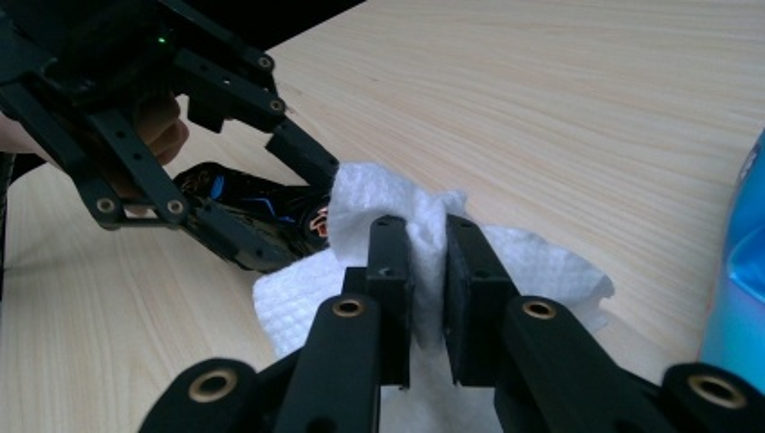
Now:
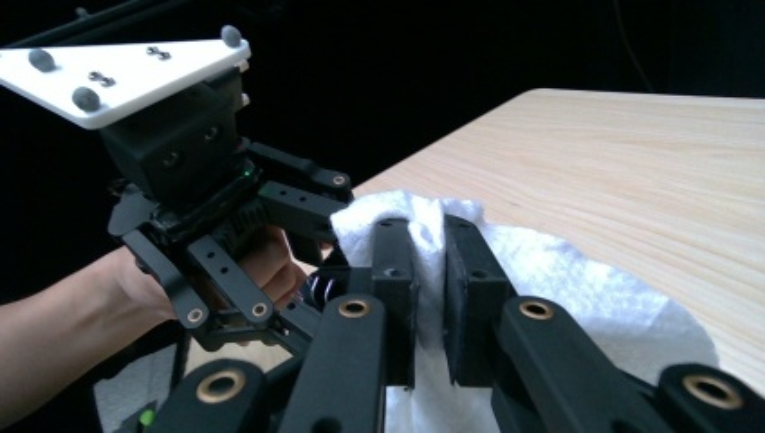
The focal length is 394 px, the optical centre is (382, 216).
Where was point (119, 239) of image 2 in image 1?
moved
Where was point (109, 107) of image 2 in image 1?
out of view
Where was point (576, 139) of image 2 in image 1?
[441, 23]
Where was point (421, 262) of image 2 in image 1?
moved
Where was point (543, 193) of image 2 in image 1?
[402, 69]
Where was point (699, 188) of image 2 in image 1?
[530, 58]
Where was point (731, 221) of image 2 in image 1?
[546, 82]
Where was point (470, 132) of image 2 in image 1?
[347, 19]
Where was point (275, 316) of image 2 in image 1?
moved
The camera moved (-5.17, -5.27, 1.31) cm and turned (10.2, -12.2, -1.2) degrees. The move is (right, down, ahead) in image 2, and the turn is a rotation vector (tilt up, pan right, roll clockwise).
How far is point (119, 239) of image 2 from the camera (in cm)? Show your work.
Match in image 1: it moved, so can't triangulate
Estimated depth ≈ 15.5 cm
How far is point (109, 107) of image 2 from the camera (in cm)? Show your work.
Match in image 1: out of view, so can't triangulate
Estimated depth ≈ 11.5 cm
